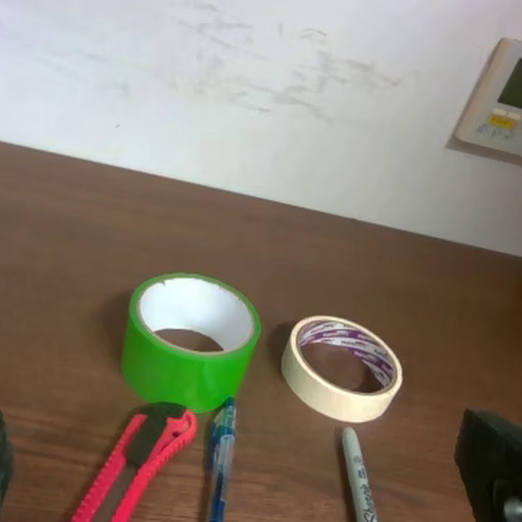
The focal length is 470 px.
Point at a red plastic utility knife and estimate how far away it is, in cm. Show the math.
Location: (160, 432)
Opposite edges: (113, 451), (149, 480)
Apparent size = √((149 − 113)² + (480 − 451)²) = 46 px
True size ≈ 2.6 cm
Distance = focal length × true size / apparent size = 470 × 2.6 / 46 = 26.6 cm
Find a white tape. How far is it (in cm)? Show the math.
Location: (353, 406)
Opposite edges: (288, 342), (393, 395)
Apparent size = √((393 − 288)² + (395 − 342)²) = 118 px
True size ≈ 8.3 cm
Distance = focal length × true size / apparent size = 470 × 8.3 / 118 = 33.1 cm
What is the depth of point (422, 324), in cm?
47.6
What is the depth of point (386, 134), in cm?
59.8
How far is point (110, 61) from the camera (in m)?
0.538
